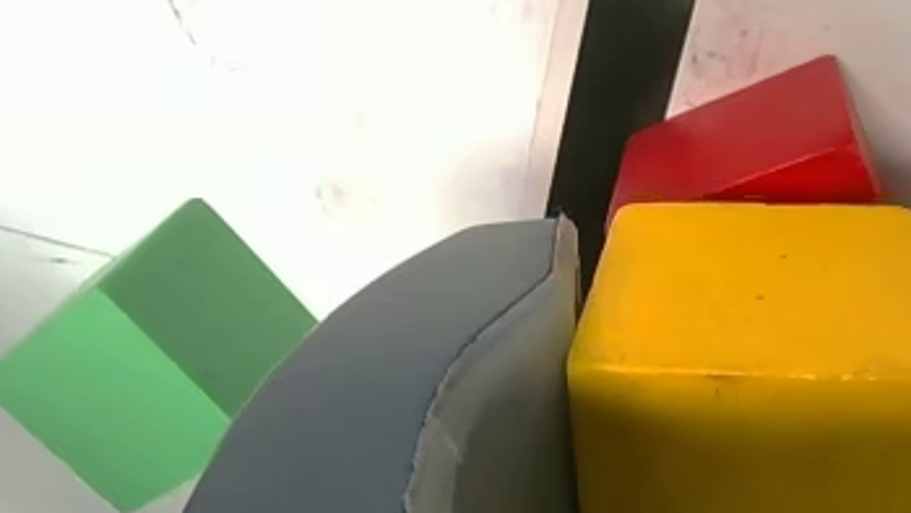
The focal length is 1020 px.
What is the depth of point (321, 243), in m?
0.213
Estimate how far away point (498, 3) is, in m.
0.181
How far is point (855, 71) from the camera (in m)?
0.179
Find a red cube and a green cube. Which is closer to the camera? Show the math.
Red cube: pixel (782, 139), depth ≈ 15.8 cm
Green cube: pixel (141, 368), depth ≈ 18.4 cm
Compare the depths: 15.8 < 18.4
Closer: red cube
